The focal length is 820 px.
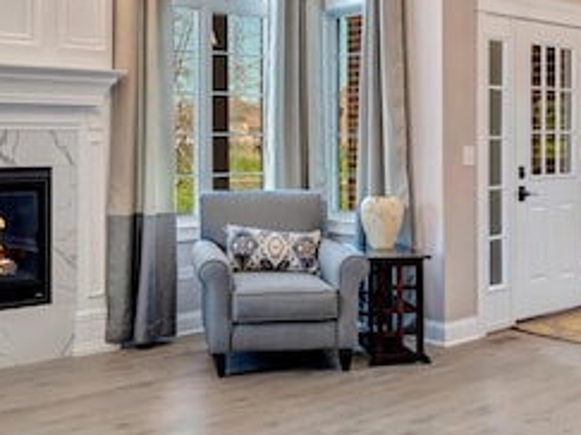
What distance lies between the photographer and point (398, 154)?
5.18 metres

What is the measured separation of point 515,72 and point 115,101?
8.95 ft

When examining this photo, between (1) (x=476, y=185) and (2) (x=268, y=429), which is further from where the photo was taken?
(1) (x=476, y=185)

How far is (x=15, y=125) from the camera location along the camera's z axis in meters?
4.55

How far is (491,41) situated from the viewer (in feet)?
17.8

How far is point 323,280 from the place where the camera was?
15.4ft

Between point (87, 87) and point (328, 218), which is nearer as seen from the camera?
point (87, 87)

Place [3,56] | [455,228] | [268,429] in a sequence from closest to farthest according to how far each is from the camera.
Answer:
[268,429], [3,56], [455,228]

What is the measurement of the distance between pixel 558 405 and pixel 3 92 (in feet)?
10.8

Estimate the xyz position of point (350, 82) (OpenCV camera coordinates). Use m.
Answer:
(0.42, -0.97, 5.73)

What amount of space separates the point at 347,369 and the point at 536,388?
0.98 m

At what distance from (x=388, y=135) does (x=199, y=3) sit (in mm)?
1558

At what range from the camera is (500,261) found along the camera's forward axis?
5.64 meters

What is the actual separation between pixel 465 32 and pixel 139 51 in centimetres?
208

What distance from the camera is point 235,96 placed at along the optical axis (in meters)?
5.65

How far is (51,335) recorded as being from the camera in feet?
15.7

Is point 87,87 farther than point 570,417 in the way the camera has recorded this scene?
Yes

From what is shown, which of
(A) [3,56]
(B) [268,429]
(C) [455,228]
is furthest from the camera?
(C) [455,228]

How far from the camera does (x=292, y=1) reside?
5573mm

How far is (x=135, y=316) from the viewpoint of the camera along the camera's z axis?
5.03 meters

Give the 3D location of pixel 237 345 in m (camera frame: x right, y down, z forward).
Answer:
(-0.29, 0.67, 4.46)

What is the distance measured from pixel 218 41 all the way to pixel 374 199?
5.15ft

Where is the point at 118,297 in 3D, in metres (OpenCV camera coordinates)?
(-1.05, 0.47, 5.01)
